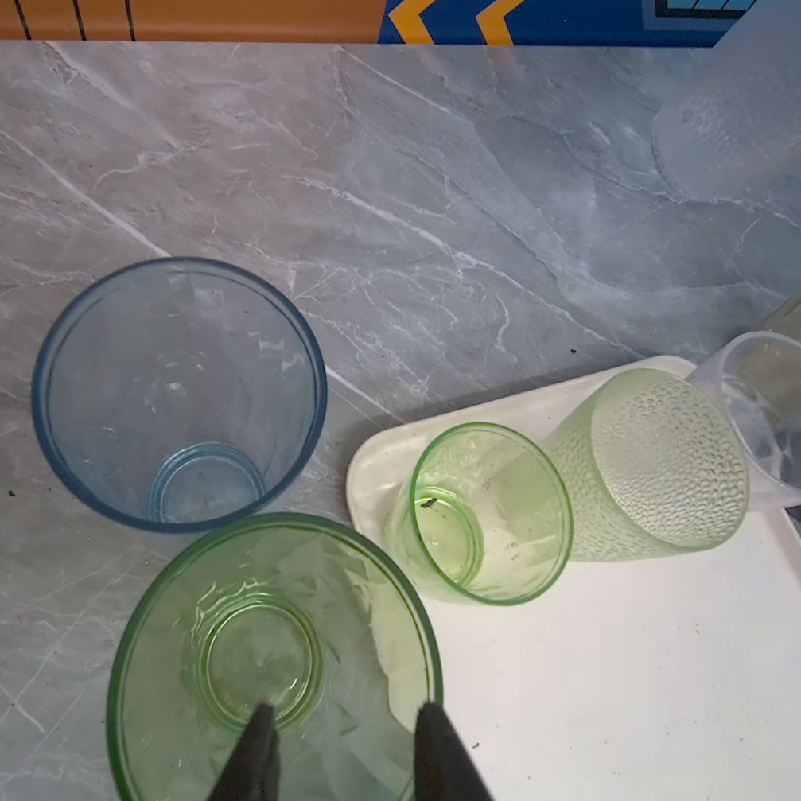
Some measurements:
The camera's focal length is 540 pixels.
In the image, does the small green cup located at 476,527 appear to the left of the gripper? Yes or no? No.
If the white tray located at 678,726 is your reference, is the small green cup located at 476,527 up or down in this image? up
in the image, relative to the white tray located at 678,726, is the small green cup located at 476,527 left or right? left
